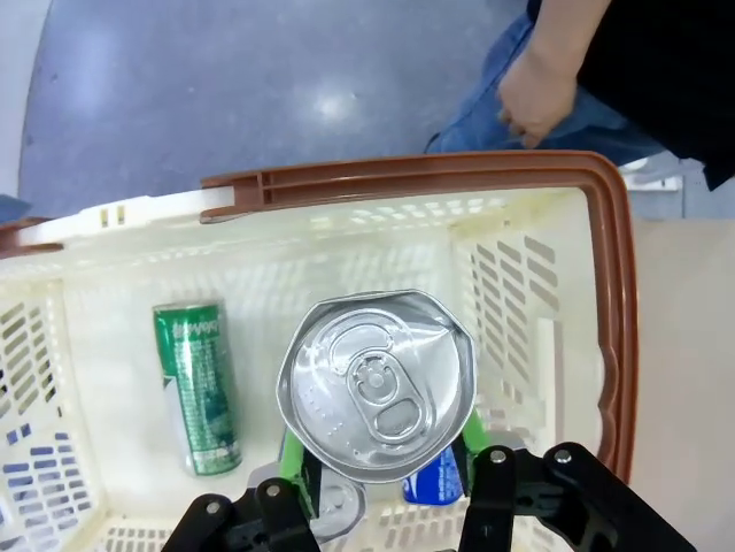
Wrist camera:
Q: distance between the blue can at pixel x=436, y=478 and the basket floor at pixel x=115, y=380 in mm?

279 millimeters

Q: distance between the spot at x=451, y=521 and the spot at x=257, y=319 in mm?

225 millimeters

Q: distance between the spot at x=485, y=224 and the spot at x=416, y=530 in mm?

237 millimeters

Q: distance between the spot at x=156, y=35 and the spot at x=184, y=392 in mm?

1230 millimeters

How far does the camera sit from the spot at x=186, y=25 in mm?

1019 millimeters

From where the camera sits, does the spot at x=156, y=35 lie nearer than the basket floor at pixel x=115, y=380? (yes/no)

no

